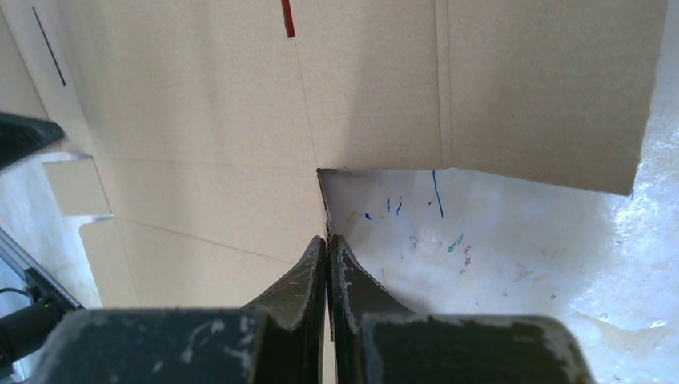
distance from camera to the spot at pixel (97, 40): 25.2 cm
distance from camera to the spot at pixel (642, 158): 11.1 cm
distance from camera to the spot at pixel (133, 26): 22.4 cm
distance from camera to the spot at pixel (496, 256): 14.6 cm
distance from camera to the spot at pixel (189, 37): 19.9 cm
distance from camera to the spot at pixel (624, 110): 10.6 cm
